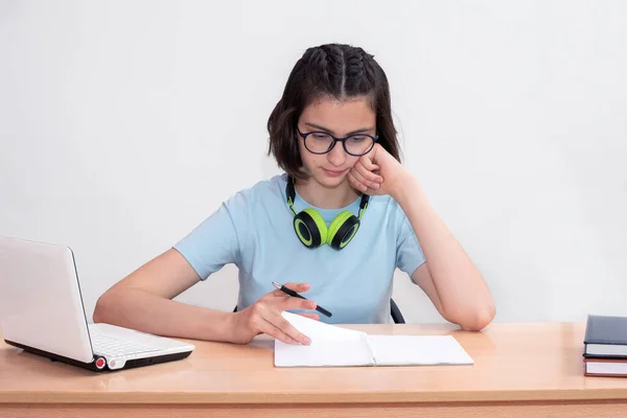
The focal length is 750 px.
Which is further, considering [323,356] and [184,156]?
[184,156]

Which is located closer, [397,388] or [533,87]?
[397,388]

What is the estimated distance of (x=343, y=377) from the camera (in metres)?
1.37

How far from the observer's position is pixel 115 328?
5.44 feet

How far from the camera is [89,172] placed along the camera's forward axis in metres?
3.03

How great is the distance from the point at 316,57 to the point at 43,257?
94 centimetres

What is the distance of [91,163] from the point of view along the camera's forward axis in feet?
9.94

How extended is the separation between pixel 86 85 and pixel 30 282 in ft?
5.89

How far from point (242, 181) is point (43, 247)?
5.78 ft

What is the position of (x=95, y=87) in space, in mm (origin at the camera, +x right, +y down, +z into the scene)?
(-876, -489, 3000)

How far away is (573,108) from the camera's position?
3.07 meters

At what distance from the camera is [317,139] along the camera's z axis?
186cm

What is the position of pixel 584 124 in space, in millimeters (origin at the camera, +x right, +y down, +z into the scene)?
(1120, -347, 3082)

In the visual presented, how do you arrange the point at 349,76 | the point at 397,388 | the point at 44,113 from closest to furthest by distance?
the point at 397,388
the point at 349,76
the point at 44,113

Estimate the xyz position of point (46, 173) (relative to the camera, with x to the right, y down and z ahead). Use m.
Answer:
(-1.08, -0.14, 3.03)

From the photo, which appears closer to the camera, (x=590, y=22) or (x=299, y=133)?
(x=299, y=133)

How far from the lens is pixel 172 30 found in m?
3.00

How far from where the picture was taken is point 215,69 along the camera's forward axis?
3025 millimetres

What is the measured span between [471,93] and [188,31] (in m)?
1.18

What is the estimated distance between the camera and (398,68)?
3068mm

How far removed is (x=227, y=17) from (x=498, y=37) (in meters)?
1.11

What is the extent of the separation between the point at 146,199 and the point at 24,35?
2.66 feet

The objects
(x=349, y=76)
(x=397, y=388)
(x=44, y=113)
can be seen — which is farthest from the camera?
(x=44, y=113)
